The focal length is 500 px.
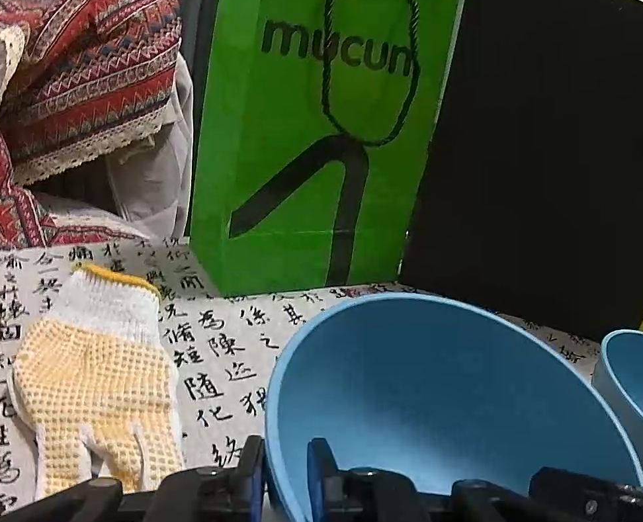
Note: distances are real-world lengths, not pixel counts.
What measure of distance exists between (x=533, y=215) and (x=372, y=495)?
0.393 meters

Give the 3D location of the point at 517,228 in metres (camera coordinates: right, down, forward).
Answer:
(0.182, -0.034, 0.435)

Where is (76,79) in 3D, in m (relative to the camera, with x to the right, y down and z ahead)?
(-0.415, -0.330, 0.745)

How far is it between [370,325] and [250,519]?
12.4 centimetres

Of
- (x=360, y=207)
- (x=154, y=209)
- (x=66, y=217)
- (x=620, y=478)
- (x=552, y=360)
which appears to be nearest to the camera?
(x=620, y=478)

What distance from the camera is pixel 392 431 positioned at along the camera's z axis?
216 millimetres

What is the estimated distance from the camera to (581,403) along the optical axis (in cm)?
19.0

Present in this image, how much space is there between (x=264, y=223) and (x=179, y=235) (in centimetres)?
75.4

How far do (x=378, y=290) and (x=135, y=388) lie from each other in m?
0.256

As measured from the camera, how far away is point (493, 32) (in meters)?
0.375

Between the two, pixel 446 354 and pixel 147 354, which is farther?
pixel 147 354

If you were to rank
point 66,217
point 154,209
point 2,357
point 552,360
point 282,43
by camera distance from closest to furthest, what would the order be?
1. point 552,360
2. point 2,357
3. point 282,43
4. point 66,217
5. point 154,209

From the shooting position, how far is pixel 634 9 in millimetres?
335

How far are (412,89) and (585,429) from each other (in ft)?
0.955

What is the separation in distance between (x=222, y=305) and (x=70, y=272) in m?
0.139

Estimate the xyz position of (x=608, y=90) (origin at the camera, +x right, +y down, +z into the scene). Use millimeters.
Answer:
(254, -158, 368)

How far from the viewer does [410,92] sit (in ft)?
1.258

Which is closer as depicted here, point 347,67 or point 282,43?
point 282,43

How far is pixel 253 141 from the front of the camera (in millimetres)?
349

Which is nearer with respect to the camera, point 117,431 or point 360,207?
point 117,431

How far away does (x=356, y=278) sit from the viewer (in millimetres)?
454

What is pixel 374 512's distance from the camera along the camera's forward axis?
8.6 cm

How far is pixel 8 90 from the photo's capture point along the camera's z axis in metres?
0.659
